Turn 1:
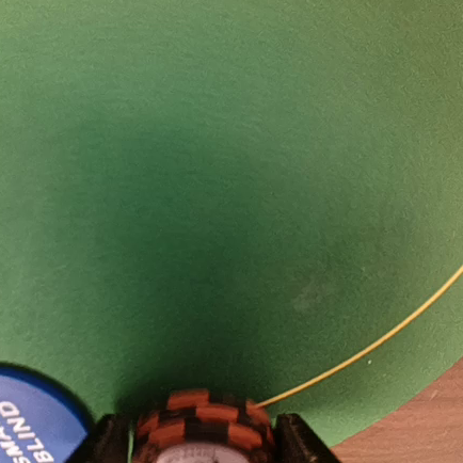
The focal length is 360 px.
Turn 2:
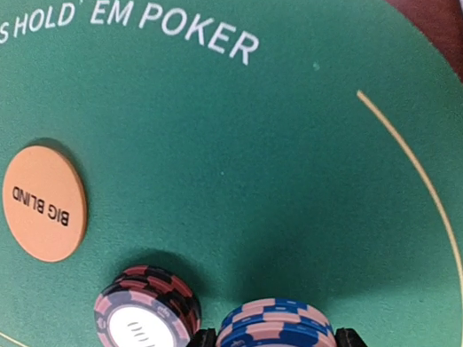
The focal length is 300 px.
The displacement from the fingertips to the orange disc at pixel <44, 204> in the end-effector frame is 9.5 cm to the left, 4.0 cm up and 2.6 cm forward.
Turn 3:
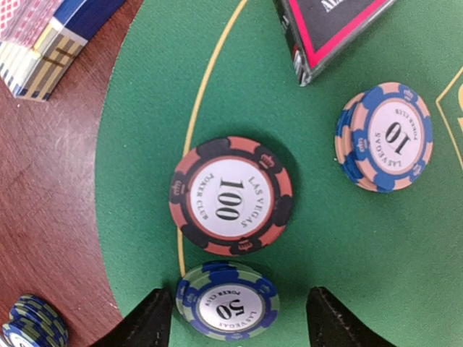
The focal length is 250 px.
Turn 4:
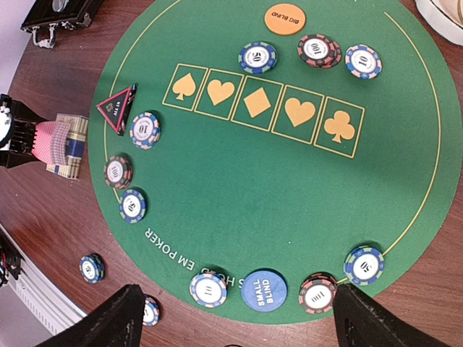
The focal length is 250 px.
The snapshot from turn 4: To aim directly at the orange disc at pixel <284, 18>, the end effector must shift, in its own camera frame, up.
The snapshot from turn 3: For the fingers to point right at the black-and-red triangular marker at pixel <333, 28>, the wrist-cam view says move up.
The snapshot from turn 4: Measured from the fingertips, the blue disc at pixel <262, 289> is 16.0 cm away.
